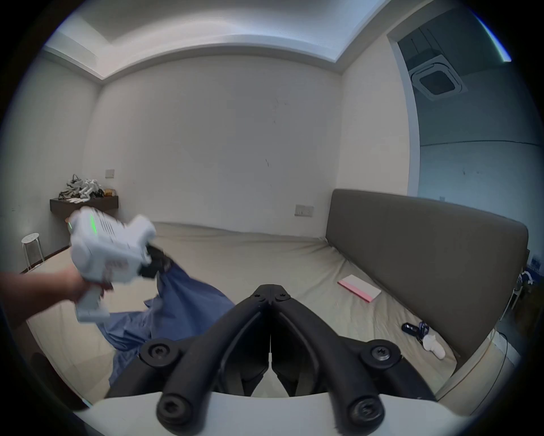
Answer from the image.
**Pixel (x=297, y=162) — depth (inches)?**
Approximately 54 in.

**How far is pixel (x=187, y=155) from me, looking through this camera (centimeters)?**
Approximately 126 cm.

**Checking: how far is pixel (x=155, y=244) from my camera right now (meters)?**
Approximately 0.90 m.

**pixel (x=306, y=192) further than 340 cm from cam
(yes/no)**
No.

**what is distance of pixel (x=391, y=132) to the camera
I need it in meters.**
Approximately 0.74 m.

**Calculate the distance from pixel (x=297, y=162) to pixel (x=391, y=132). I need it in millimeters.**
Approximately 836 mm.

